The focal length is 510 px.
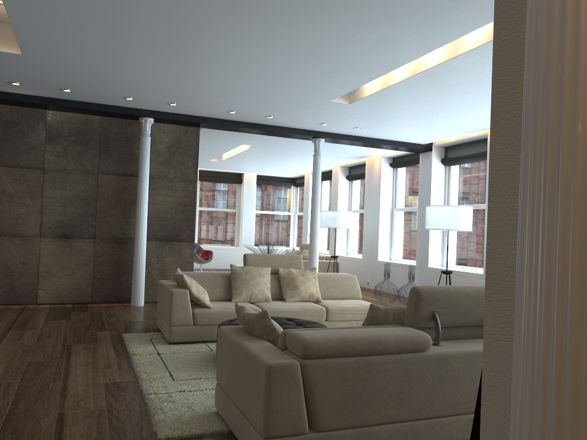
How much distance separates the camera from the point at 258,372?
2611 millimetres

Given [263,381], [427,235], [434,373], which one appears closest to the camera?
[263,381]

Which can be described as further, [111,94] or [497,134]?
[111,94]

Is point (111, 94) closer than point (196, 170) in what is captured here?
Yes

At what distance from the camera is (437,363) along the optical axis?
2898mm

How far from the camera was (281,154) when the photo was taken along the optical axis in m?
11.6

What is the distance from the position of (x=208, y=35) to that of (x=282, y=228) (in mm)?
12159

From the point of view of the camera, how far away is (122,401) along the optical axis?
141 inches

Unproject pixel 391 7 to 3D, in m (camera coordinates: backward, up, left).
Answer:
(-3.90, 1.63, -0.75)

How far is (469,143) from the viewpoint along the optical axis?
9186 mm

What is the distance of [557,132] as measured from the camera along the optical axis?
0.88 meters

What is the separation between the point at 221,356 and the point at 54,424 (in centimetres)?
108

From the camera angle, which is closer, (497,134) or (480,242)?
(497,134)

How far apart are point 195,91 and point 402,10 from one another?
335 centimetres

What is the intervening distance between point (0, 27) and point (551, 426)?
241 inches

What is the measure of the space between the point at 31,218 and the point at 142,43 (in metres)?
3.91

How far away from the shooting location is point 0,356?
461 cm

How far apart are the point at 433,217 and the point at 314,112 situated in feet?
7.78

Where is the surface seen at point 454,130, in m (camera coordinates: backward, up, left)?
(-8.27, 1.46, -2.62)

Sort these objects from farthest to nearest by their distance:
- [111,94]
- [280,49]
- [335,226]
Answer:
[335,226], [111,94], [280,49]

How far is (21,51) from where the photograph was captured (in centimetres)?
530

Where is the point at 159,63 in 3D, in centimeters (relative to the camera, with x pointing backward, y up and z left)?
(-548, 169, 144)

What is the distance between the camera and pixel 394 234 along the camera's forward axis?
1135cm
